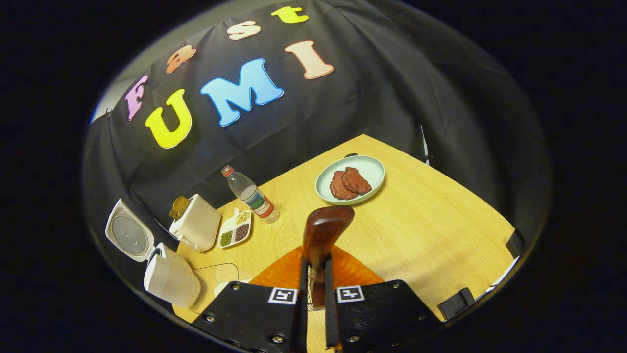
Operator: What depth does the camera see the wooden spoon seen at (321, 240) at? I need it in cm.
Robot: 9.3 cm
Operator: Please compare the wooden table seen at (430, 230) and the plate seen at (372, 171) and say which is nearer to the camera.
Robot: The wooden table
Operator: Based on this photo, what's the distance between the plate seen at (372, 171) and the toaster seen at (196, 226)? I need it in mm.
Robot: 625 mm
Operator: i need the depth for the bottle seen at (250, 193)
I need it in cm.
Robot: 38.7 cm
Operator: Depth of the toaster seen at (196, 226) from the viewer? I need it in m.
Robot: 0.418 m
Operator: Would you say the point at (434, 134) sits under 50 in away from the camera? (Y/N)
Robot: Y
